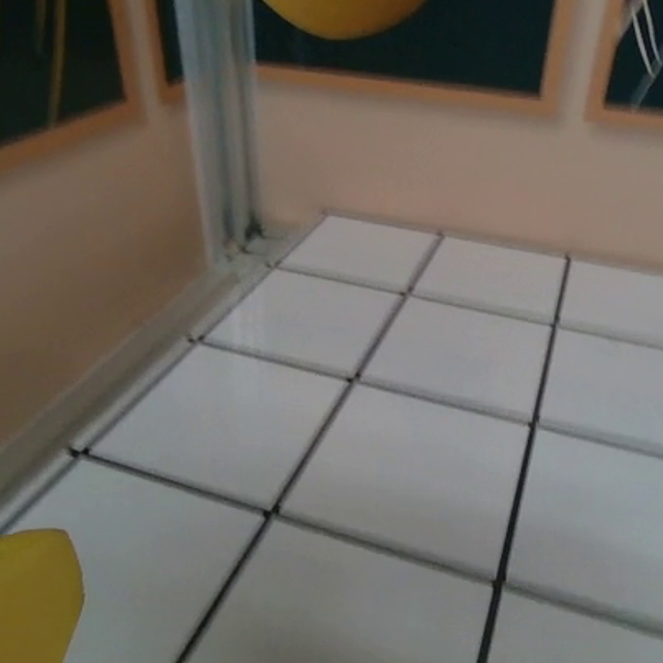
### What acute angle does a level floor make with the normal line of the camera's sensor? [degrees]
34

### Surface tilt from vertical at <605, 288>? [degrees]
90

